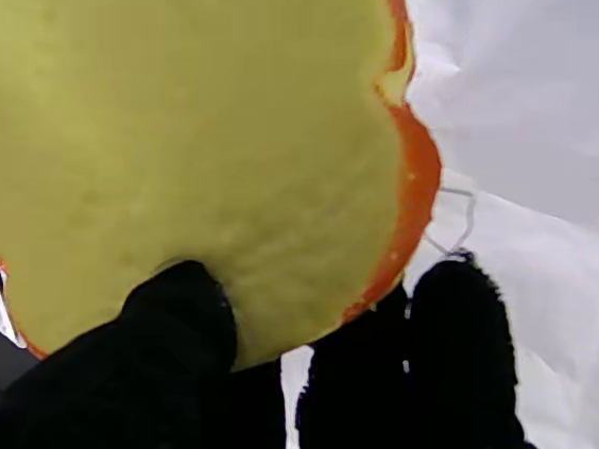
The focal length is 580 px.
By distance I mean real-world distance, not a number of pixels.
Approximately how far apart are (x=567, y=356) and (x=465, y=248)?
0.17m

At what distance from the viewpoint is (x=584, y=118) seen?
0.68 meters

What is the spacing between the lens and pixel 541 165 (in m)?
0.70

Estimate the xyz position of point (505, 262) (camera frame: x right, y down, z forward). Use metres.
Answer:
(0.235, 0.047, 0.714)

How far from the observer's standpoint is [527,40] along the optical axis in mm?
726

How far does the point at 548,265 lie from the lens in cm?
68.4

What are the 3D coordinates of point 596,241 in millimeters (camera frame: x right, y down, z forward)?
(308, 21, 659)

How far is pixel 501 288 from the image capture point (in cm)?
71.2

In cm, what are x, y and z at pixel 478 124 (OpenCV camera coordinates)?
(21.3, -11.9, 75.9)

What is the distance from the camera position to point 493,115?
748 mm

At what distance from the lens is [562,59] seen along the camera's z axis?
2.300ft

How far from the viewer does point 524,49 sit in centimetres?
72.7

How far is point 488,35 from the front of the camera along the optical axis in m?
0.75
